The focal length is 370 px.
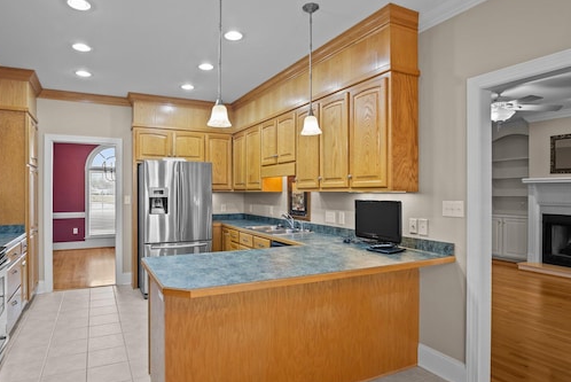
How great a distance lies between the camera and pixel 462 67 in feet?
8.48

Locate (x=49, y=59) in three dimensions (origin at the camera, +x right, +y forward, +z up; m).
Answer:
(-2.34, 3.48, 1.30)

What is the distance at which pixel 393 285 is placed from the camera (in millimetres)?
2673

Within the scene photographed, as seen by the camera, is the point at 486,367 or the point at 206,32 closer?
the point at 486,367

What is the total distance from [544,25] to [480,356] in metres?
2.02

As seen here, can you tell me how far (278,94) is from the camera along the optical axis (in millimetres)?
4190

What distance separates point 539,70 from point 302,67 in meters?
2.04

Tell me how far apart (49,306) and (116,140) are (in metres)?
2.28

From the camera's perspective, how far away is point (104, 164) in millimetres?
8449

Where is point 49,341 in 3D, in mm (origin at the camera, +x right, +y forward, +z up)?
(-2103, 3088, -1339)

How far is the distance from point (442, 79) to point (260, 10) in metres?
1.38

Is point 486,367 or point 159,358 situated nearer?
point 159,358

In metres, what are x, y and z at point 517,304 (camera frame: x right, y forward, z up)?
(2.68, 4.44, -1.32)

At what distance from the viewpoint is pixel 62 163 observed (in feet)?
26.2

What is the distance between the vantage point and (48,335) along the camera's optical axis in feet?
10.5

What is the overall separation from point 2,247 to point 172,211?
79.8 inches

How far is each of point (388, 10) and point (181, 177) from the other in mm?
3025

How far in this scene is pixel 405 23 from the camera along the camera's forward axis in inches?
109

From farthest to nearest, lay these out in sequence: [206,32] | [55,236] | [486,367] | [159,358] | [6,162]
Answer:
[55,236] → [6,162] → [206,32] → [486,367] → [159,358]

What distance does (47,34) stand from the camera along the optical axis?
2.95 metres

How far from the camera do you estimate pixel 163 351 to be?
73.8 inches

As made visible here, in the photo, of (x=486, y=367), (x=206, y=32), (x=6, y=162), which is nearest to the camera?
(x=486, y=367)

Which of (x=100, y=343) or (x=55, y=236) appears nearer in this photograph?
(x=100, y=343)
